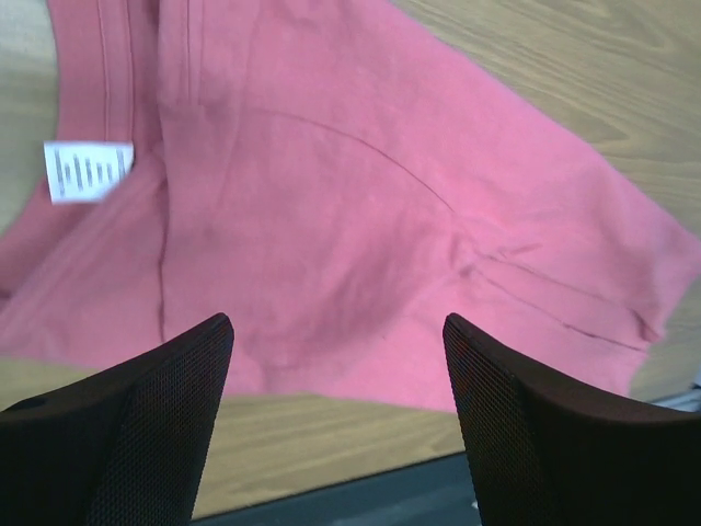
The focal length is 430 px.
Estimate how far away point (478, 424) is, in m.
0.111
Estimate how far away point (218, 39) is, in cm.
19.7
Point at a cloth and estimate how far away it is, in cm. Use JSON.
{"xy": [336, 186], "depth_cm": 25.4}
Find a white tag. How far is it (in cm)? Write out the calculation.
Location: (83, 170)
Opposite edges: (88, 143), (88, 202)
Apparent span = 202 - 143 = 59 px
Actual span ≈ 2.7 cm
Distance from the camera = focal length · actual span / apparent span = 430 · 2.7 / 59 = 19.7 cm
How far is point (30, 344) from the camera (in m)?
0.208
